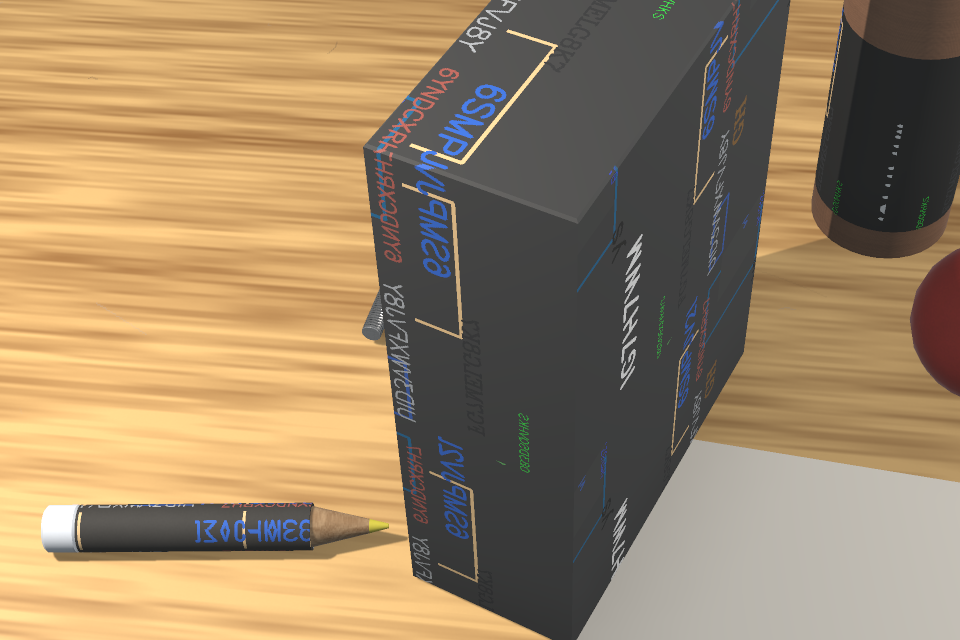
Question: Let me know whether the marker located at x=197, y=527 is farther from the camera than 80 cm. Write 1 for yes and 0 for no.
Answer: 0

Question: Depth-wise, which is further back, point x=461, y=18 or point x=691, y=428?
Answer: Depth comparison of point x=461, y=18 and point x=691, y=428: the farther is point x=461, y=18.

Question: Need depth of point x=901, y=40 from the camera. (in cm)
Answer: From the lens, point x=901, y=40 is about 57.9 cm away.

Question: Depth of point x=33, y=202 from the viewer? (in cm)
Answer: From where the picture was taken, point x=33, y=202 is about 69.7 cm away.

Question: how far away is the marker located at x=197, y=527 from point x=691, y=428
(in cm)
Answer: As the crow flies, point x=691, y=428 to the marker located at x=197, y=527 is 17.9 cm.

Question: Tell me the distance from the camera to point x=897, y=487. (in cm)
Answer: The photo places point x=897, y=487 at a depth of 58.2 cm.

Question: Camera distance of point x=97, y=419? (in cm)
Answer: Along the camera's viewing axis, point x=97, y=419 is 61.6 cm out.

